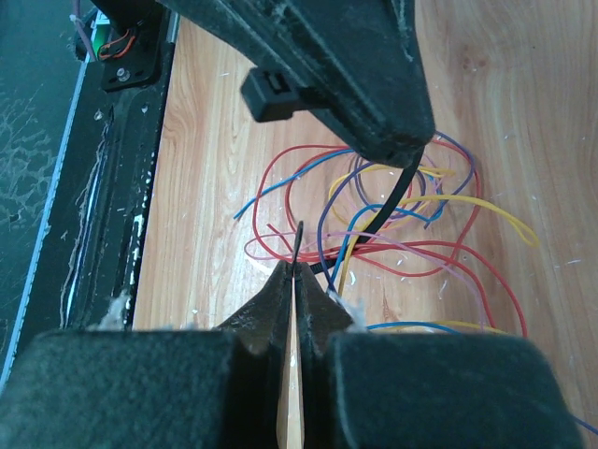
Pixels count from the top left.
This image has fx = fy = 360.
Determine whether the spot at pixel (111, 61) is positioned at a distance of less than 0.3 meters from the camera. No.
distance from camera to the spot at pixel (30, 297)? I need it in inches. 13 inches.
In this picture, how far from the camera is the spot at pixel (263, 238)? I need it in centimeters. 28 centimeters.
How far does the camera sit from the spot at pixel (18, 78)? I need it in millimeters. 463 millimeters.
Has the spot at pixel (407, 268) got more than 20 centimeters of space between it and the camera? Yes.
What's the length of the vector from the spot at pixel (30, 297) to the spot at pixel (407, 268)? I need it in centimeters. 34 centimeters.
